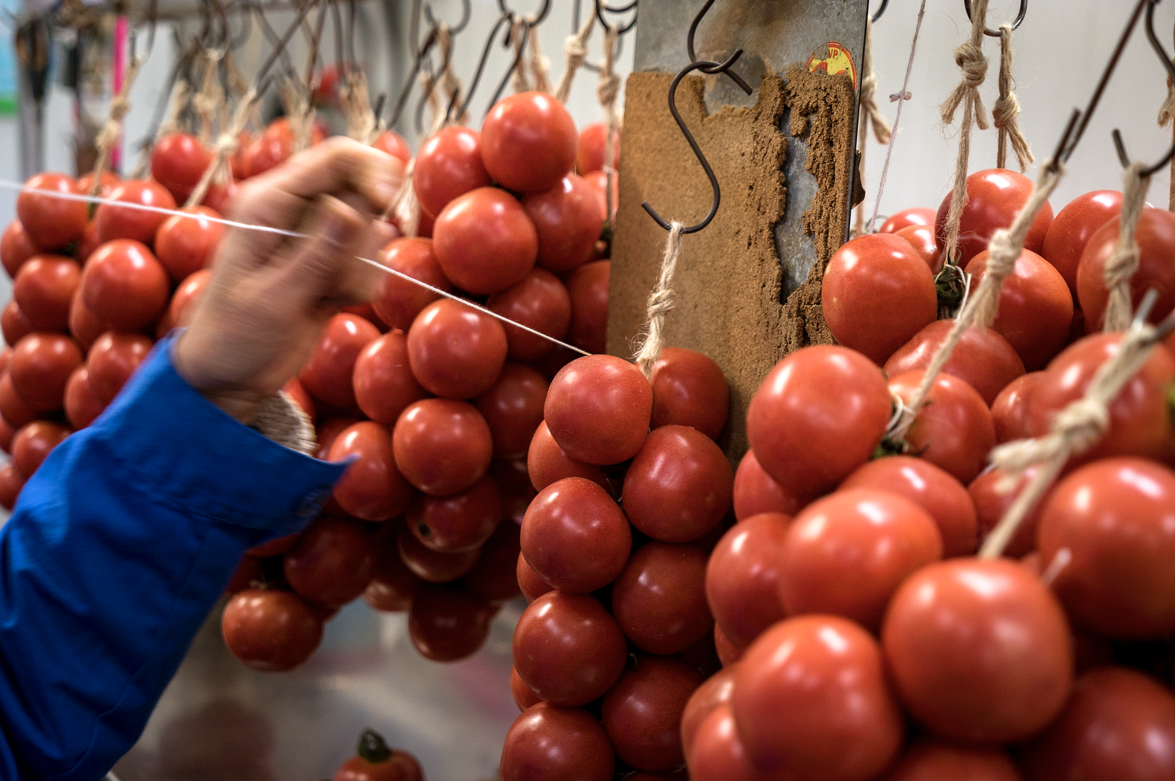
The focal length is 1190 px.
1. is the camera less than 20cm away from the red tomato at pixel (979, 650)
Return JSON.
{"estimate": false}
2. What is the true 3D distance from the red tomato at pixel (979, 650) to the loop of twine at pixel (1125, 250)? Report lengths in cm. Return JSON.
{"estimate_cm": 16.5}
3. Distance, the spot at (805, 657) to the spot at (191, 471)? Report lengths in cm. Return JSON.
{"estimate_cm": 33.9}
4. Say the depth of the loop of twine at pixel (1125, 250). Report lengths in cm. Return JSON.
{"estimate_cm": 42.6}
